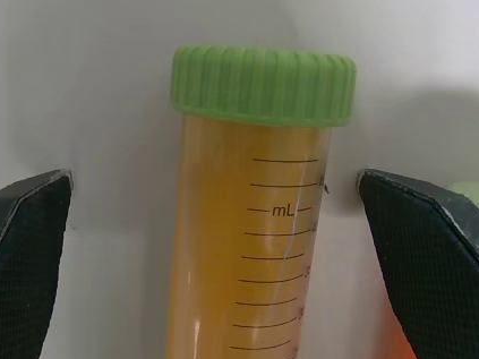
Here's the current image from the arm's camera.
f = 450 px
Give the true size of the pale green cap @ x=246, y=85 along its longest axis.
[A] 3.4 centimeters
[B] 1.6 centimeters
A
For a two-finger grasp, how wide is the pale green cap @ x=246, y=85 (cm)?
1.3 centimeters
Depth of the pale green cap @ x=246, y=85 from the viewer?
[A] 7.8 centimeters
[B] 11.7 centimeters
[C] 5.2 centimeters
A
